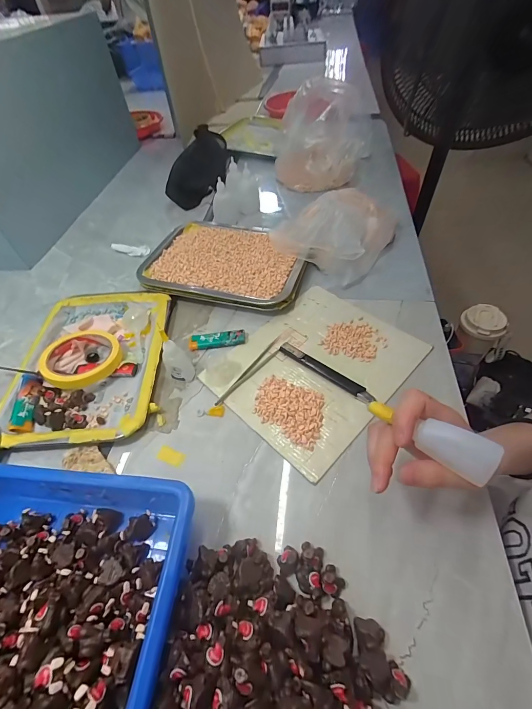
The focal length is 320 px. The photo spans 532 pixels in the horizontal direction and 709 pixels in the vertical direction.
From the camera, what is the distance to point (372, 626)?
0.252 m

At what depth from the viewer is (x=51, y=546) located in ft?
0.945

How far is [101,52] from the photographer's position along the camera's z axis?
0.582m

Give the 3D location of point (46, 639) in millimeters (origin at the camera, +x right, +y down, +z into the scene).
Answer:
(-164, 212, 240)

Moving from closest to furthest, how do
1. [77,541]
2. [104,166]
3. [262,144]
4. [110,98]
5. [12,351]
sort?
1. [77,541]
2. [12,351]
3. [110,98]
4. [104,166]
5. [262,144]

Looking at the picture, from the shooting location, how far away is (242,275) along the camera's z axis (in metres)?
0.508

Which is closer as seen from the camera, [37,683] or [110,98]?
[37,683]

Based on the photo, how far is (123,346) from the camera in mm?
468

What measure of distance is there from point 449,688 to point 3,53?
3.137 ft

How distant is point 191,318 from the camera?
19.52 inches

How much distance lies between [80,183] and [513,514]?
0.903 m

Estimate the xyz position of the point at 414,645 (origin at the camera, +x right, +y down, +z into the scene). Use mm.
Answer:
(116, 226, 250)

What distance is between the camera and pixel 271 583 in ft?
0.882

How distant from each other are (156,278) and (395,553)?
47.8 cm

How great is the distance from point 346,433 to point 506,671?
209mm

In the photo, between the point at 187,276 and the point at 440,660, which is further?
the point at 187,276

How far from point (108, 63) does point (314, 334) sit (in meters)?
0.638

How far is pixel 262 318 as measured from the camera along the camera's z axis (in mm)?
488

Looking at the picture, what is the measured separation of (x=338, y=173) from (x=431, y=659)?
75.0 cm

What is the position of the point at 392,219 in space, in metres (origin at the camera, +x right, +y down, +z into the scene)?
(0.240, -0.257, 0.609)

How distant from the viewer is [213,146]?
31.15 inches

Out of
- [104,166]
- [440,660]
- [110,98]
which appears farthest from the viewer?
[104,166]

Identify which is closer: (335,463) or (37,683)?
(37,683)
